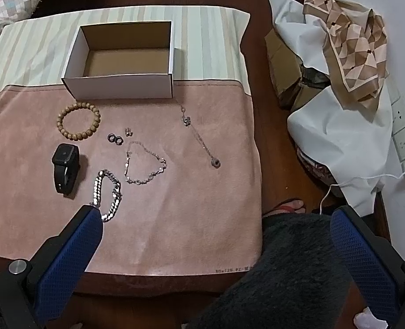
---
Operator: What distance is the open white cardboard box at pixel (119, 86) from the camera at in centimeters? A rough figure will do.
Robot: 41
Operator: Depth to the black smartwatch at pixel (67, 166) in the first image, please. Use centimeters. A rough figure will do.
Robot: 36
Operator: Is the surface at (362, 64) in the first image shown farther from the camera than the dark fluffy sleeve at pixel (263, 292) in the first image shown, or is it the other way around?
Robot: surface at (362, 64) in the first image shown
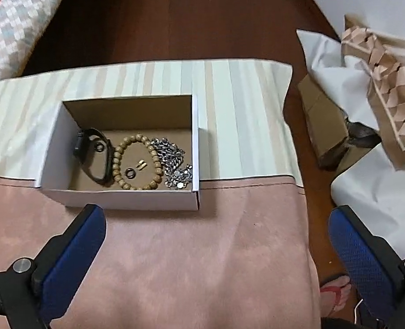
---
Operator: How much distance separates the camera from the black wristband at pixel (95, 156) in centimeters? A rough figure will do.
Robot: 35
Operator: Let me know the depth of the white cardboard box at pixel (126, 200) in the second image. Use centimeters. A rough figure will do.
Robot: 29
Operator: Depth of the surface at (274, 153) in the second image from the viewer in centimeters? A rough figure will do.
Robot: 35
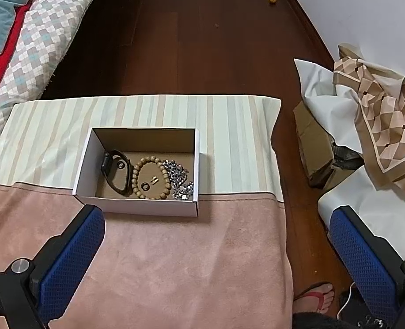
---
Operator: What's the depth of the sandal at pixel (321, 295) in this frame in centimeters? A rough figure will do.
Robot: 70
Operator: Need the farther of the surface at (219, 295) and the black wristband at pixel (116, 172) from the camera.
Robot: black wristband at pixel (116, 172)
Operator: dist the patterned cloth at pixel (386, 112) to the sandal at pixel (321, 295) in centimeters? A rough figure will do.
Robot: 57
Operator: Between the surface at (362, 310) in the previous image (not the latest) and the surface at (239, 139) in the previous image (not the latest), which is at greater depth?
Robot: surface at (362, 310) in the previous image (not the latest)
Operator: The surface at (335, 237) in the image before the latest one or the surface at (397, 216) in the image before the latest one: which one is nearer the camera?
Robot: surface at (335, 237) in the image before the latest one
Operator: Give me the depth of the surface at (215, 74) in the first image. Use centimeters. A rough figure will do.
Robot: 48
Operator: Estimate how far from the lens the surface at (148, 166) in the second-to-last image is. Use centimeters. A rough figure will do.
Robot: 35
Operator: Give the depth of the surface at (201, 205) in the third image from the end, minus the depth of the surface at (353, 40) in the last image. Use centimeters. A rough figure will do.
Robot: -50
